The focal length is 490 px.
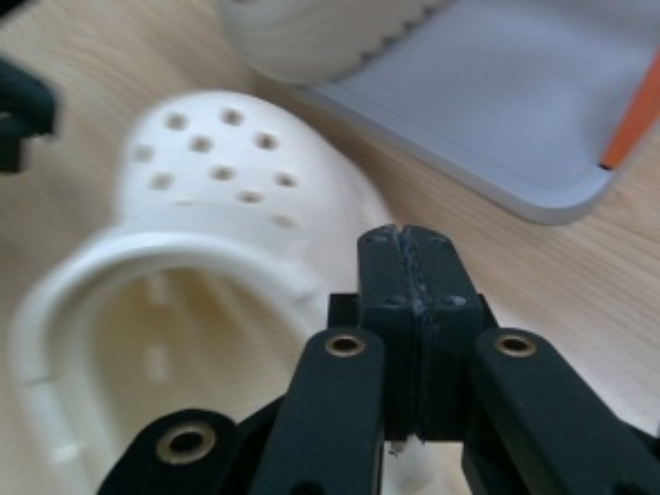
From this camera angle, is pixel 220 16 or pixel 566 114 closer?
pixel 566 114

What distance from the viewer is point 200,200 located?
0.174 meters

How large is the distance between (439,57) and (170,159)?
0.153m

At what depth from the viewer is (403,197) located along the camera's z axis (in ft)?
0.762

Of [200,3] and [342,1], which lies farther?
[200,3]

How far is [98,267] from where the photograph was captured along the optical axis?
146mm

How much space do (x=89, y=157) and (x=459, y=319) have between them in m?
0.305

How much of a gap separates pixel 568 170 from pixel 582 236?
0.092 feet

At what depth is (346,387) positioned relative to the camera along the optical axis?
0.065 meters

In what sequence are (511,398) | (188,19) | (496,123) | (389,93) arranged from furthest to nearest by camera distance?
(188,19) > (389,93) > (496,123) > (511,398)

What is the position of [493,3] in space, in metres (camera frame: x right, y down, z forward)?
(0.092, -0.137, 0.267)

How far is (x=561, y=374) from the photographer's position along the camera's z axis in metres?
0.066

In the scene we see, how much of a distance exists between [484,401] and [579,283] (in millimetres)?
140

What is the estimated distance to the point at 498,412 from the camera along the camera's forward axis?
6.4 centimetres

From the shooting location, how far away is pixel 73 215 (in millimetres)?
296

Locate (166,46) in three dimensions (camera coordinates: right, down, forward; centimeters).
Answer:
(-11.7, -14.5, 35.9)

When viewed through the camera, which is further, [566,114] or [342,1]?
[342,1]

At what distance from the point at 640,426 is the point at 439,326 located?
4.96 inches

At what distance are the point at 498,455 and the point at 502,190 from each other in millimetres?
154

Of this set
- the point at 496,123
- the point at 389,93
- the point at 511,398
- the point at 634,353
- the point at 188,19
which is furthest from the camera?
the point at 188,19

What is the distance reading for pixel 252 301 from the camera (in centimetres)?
22.8

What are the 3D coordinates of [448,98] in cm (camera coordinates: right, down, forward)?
(6.0, -7.5, 24.2)

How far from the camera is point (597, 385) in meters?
0.168
